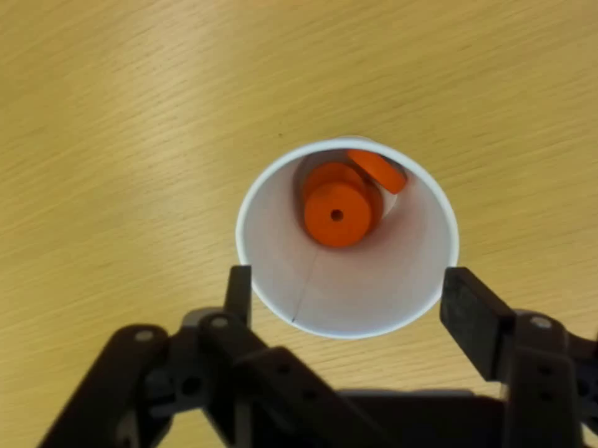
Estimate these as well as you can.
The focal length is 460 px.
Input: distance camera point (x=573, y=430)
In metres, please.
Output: about 0.080 m
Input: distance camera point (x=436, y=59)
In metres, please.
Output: about 0.261 m
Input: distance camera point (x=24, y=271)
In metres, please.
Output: about 0.349 m
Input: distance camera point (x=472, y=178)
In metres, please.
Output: about 0.281 m
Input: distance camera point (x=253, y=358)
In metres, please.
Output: about 0.096 m
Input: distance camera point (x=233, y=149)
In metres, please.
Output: about 0.294 m
